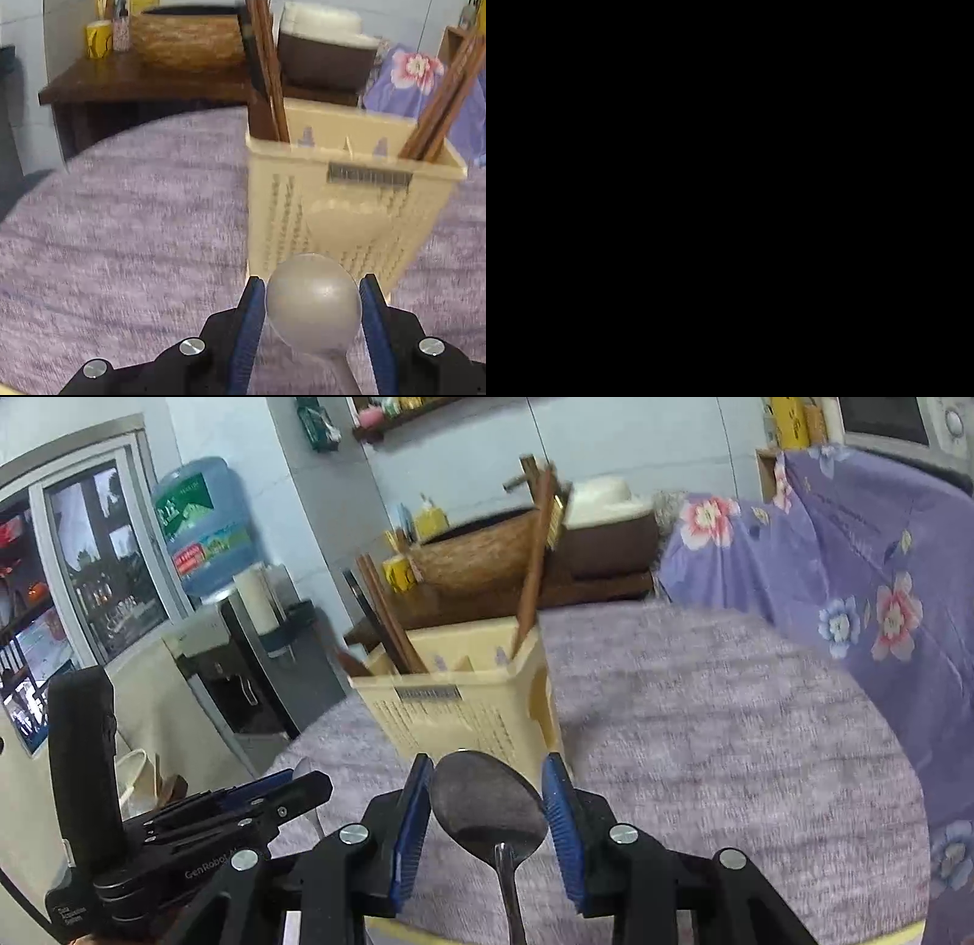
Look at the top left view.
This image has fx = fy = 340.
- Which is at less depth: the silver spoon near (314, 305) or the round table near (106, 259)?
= silver spoon
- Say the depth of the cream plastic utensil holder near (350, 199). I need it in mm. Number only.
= 198
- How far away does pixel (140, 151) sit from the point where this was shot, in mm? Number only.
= 462
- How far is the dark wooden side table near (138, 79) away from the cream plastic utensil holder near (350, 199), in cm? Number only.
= 67.2
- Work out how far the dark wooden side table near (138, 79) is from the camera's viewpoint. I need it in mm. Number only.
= 724
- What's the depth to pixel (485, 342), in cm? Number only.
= 22.9
